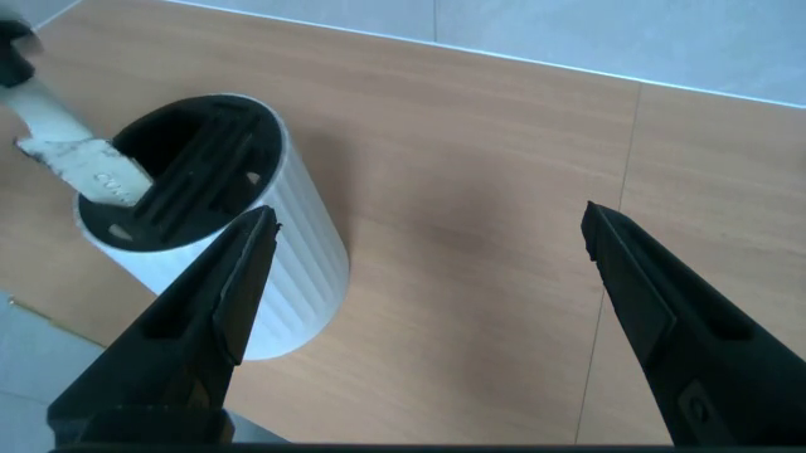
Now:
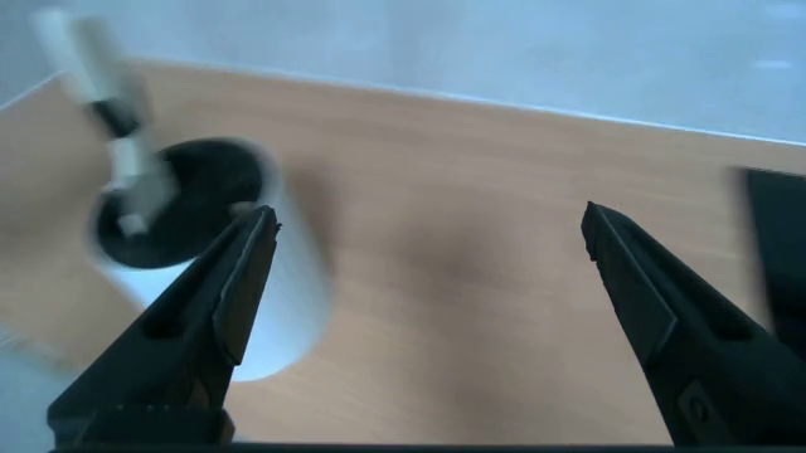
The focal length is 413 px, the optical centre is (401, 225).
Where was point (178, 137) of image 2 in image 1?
[186, 88]
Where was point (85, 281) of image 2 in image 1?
[89, 241]
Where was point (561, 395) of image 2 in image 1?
[590, 393]
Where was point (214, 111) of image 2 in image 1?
[225, 60]
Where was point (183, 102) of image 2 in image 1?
[191, 49]
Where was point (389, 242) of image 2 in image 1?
[409, 213]
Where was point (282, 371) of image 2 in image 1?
[291, 349]
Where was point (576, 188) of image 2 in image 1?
[617, 161]
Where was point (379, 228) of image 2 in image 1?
[399, 197]
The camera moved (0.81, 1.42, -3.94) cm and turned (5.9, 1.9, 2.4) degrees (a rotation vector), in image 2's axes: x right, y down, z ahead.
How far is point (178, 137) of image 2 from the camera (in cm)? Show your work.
In image 1: (186, 88)
Lens distortion: small
With the camera's turn undone = (186, 88) rotated by (-5.9, -1.9, -2.4) degrees = (170, 141)
Disparity in x = 170 - 178 = -8 px, too small to triangulate
Estimated depth ≈ 70.6 cm
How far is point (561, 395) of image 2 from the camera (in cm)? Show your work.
In image 1: (590, 393)
Lens distortion: small
With the camera's turn undone = (590, 393) rotated by (-5.9, -1.9, -2.4) degrees = (590, 434)
Disparity in y = 434 - 395 = 39 px
Pixels from centre = 434 - 225 = 209 px
Depth = (focal length · move down - pixels from centre · move ahead) / disparity = (413 · 1.42 - 209 · (-3.94)) / 39 = (586.46 - (-823.46)) / 39 = 1409.92 / 39 = 36.2 cm
